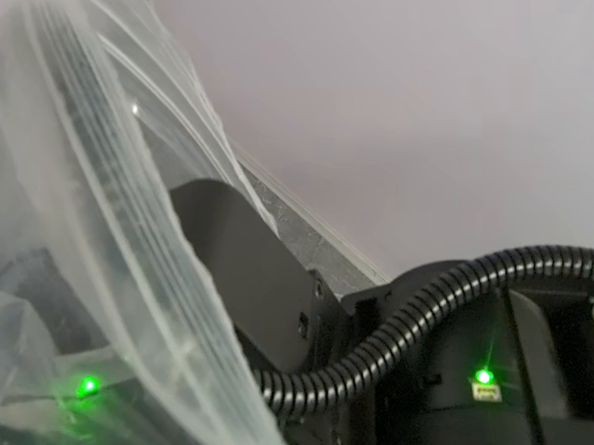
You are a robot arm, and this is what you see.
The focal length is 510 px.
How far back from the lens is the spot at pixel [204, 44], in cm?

71.2 cm

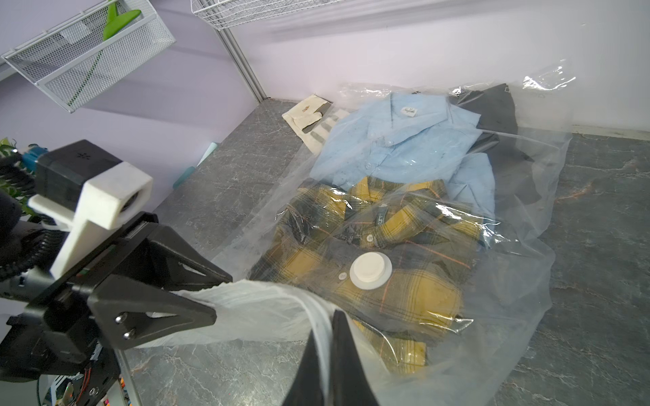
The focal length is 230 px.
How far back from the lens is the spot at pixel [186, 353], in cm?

38.8 cm

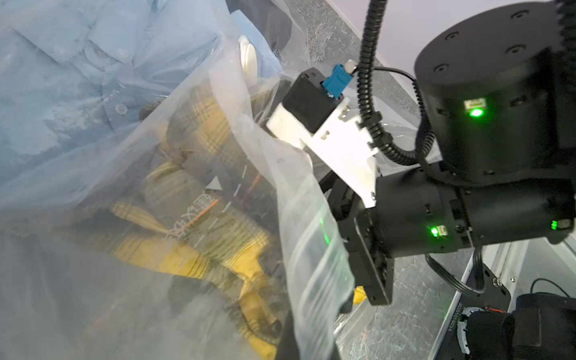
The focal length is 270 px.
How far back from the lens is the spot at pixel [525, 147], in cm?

10.7 cm

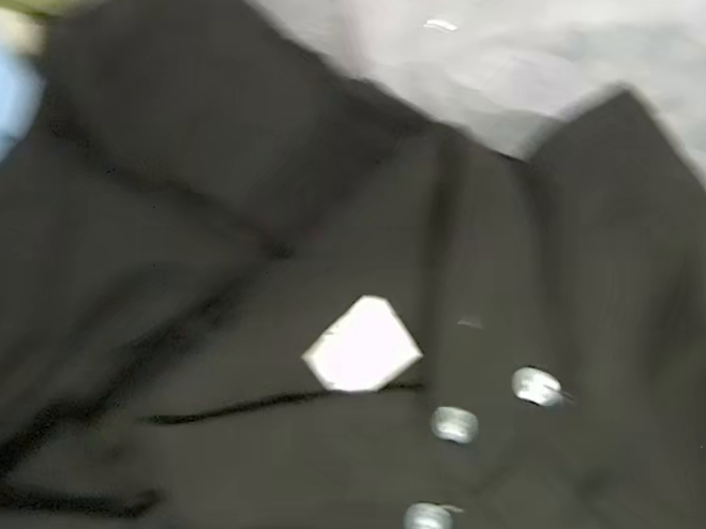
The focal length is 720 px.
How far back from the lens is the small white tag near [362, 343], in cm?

28.1 cm

